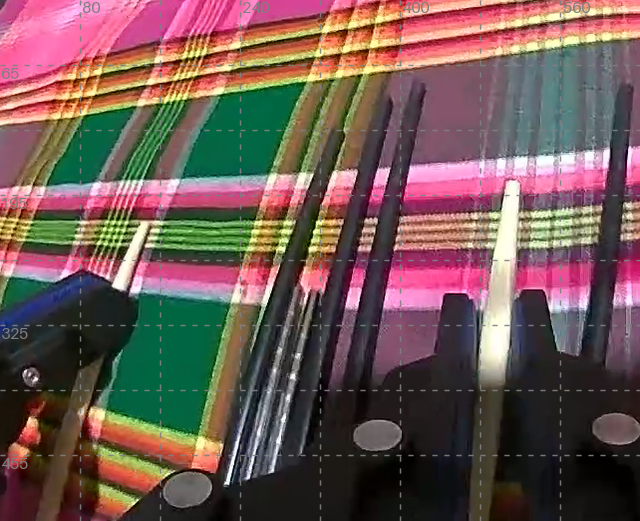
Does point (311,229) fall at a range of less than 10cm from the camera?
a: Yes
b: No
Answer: b
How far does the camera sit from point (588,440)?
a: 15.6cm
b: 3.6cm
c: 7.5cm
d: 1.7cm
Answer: c
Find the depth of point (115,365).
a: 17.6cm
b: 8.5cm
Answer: a
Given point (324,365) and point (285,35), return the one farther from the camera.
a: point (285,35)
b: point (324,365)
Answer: a
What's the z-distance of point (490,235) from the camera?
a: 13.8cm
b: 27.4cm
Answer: a
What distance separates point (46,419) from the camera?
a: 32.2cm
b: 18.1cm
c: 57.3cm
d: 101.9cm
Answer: b
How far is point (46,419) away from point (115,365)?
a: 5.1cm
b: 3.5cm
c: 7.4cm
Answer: b
